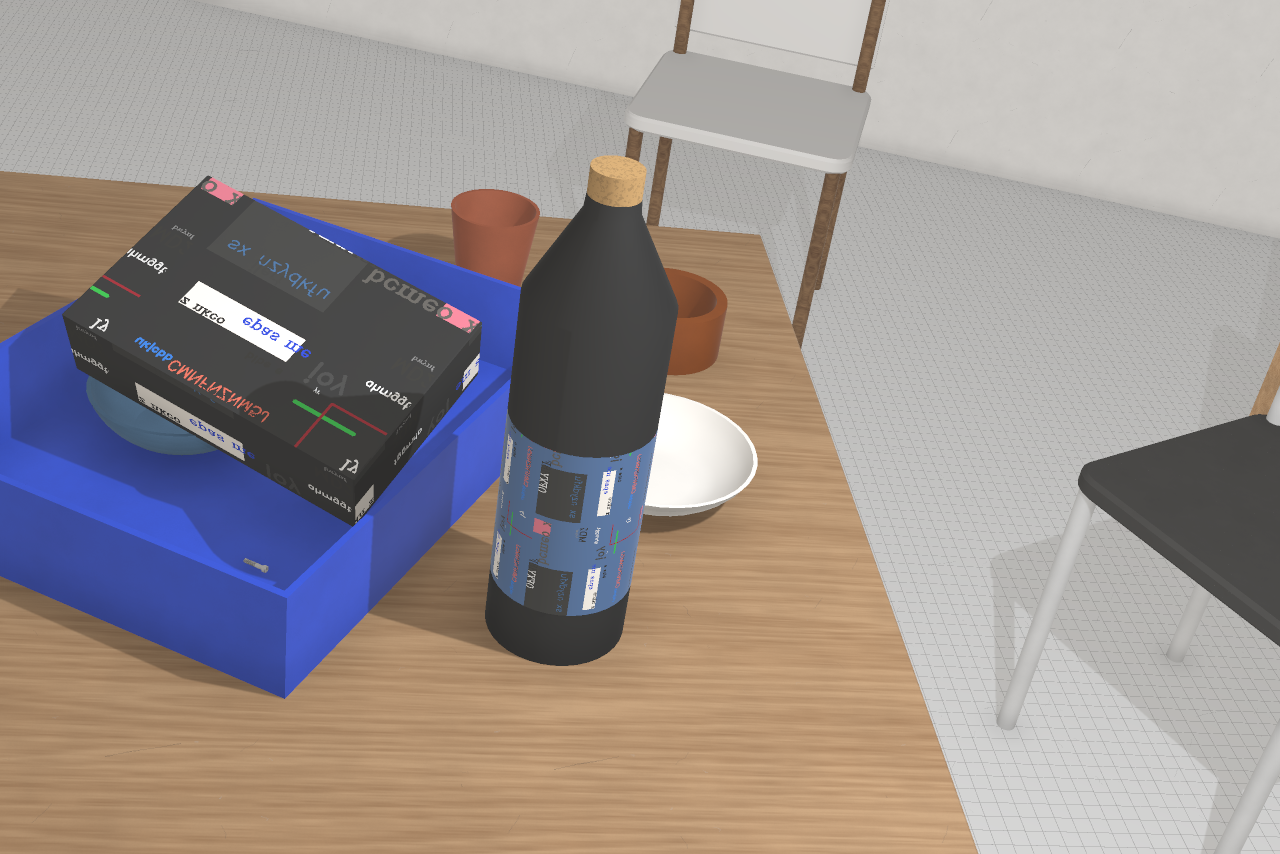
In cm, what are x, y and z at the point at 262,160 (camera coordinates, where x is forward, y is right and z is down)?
(362.2, -87.1, -61.5)

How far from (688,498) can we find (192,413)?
34.5cm

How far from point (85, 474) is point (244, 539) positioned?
12.6 cm

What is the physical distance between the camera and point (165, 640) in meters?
0.92

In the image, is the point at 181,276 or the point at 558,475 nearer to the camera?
the point at 558,475

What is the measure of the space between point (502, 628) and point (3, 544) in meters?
0.30

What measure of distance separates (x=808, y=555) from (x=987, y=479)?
6.232 ft

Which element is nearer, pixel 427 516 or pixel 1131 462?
pixel 427 516

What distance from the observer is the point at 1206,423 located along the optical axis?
3.21m

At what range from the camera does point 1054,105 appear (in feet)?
13.23

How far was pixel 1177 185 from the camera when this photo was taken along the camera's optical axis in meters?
4.07

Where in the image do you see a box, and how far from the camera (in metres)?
(276, 347), 1.014 metres

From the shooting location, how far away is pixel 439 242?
140.4 cm

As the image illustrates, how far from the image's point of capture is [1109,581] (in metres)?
2.70

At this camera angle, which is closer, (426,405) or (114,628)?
(114,628)

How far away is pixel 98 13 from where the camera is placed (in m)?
4.25

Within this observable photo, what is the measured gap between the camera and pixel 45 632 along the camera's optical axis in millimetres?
921

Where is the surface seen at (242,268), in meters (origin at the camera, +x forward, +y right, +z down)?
(1.045, -0.265, -0.106)
